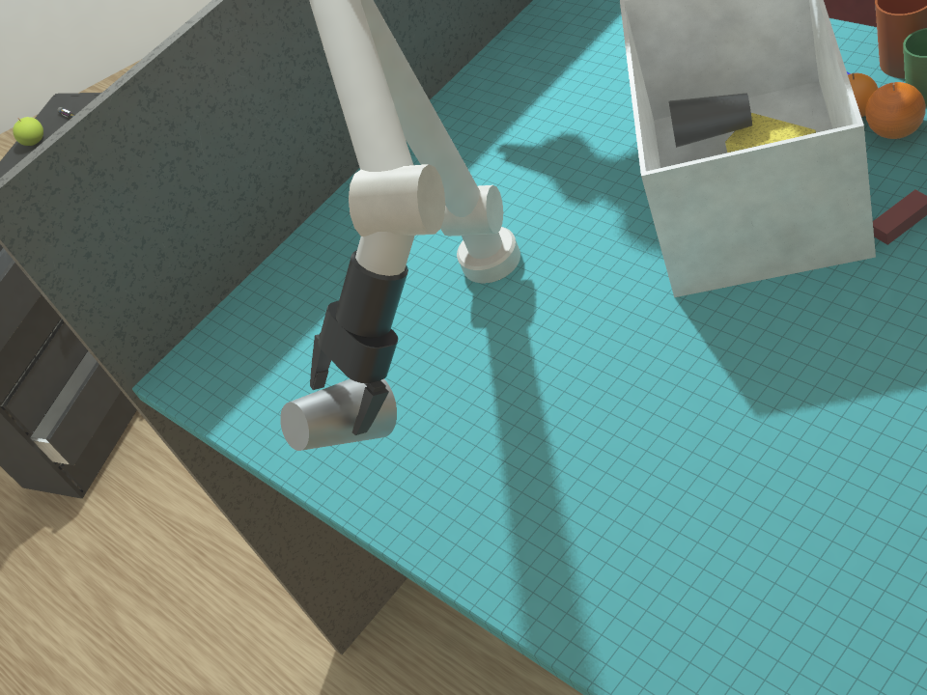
How far does pixel (110, 540) lie from the point of view of this shot, in m? -> 2.85
Which one is more in the foreground, the cup at (709, 117) or pixel (612, 13)? -> cup at (709, 117)
What's the as-the-crow-flies distance from the cup at (709, 117) to the block at (900, 217), in m? -> 0.30
Range to pixel (764, 539), in m? -> 1.34
Determine whether pixel (694, 153) or pixel (323, 362) is closer to the camera. -> pixel (323, 362)
From the camera, how far is the block at (900, 217), in m? -> 1.55
